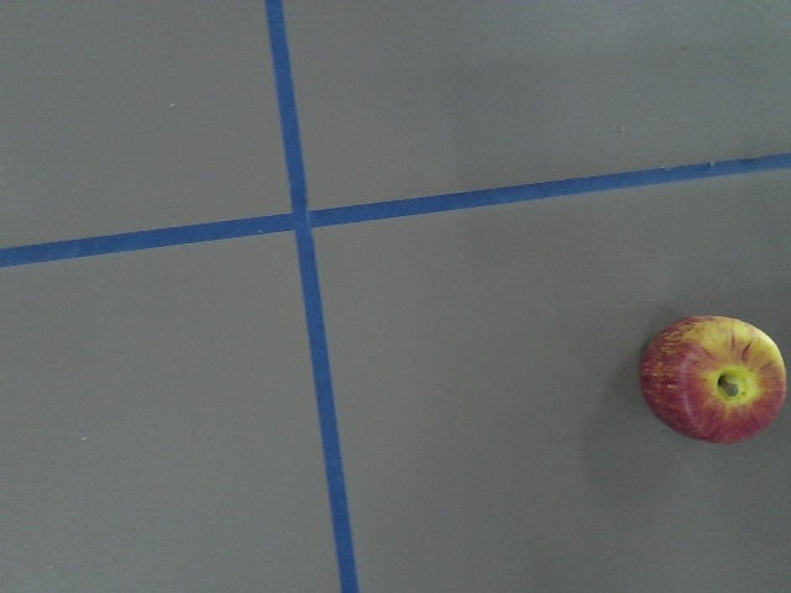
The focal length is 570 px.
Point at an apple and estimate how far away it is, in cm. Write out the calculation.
Position in the image: (712, 371)
Edges: (713, 316), (713, 441)
Apparent span = 441 - 316 = 125 px
Actual span ≈ 7.0 cm
Depth = focal length * actual span / apparent span = 570 * 7.0 / 125 = 31.9 cm
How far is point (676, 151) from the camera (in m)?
0.370
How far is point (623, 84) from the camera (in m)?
0.365
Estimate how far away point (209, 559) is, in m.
0.316
